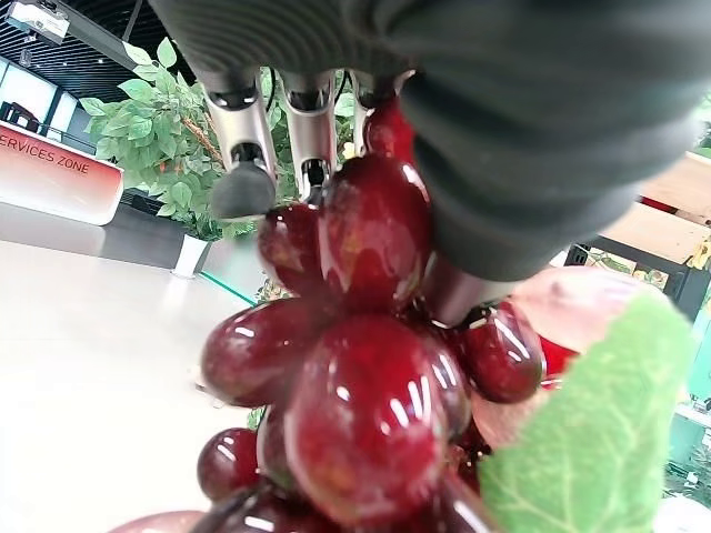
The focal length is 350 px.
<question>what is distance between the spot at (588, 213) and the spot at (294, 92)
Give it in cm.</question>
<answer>10.9</answer>
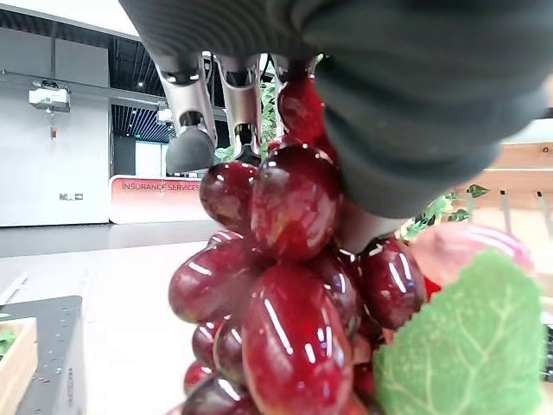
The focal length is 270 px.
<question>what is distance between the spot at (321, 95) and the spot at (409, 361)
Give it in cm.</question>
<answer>8.5</answer>
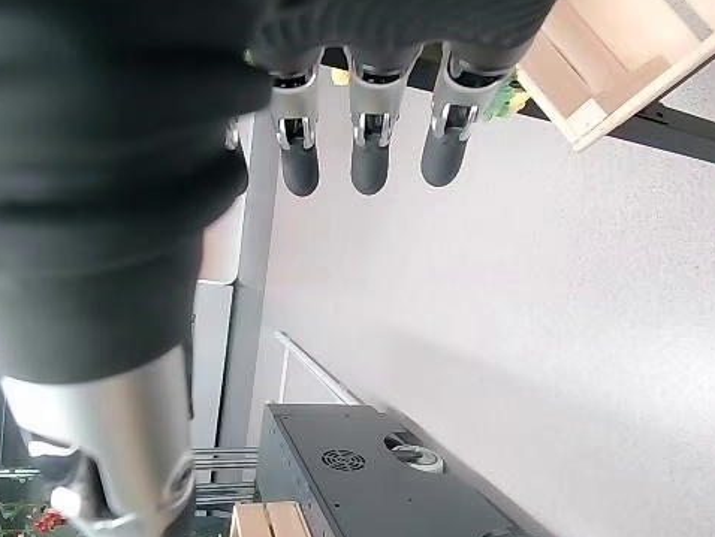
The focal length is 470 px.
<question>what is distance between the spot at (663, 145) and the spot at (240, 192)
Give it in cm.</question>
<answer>57.1</answer>
